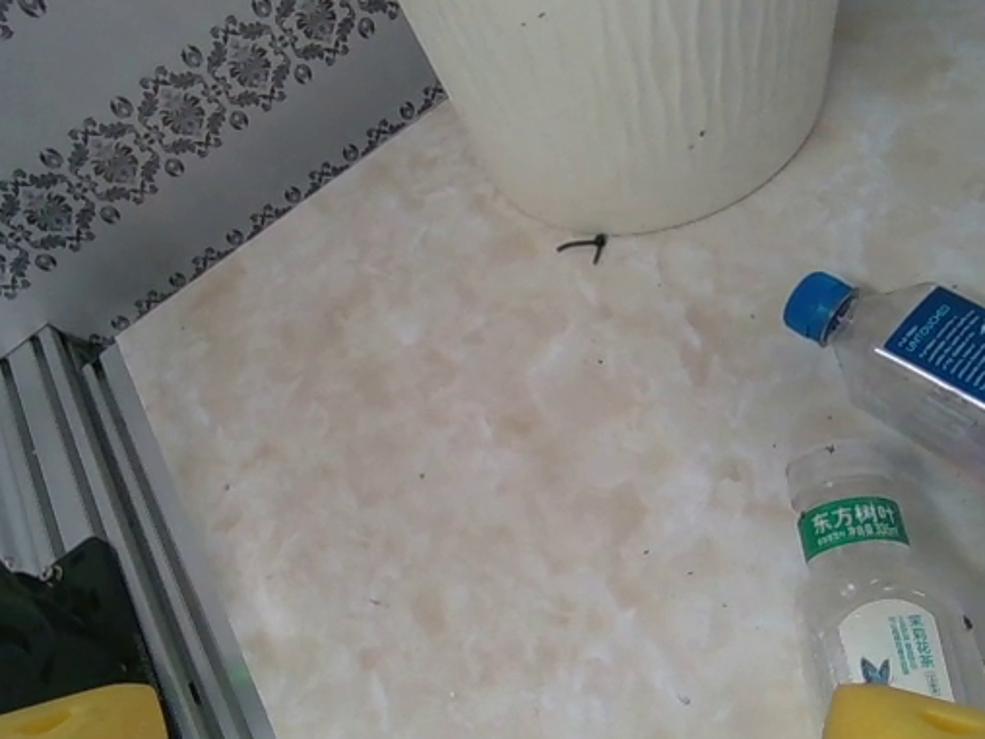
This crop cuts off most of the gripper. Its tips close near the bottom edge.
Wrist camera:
Exercise: find the lateral displacement from the fingertips to the aluminium rail at (144, 544). -> left by 219mm
how much further forward from the gripper tips to the aluminium rail at (144, 544) -> 335mm
